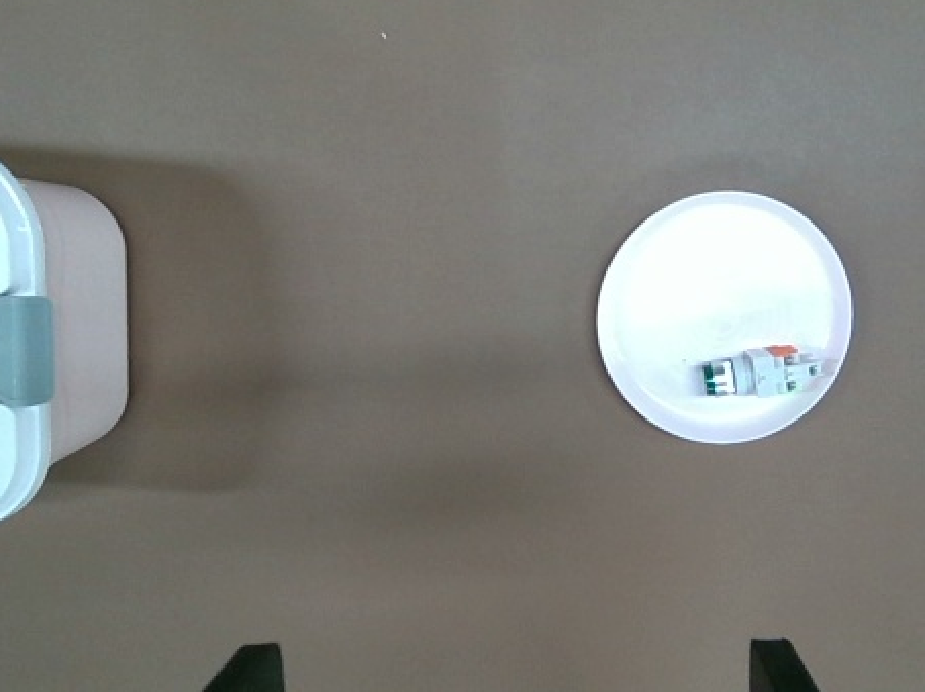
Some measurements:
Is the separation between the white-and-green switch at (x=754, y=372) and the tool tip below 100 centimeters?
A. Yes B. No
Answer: A.
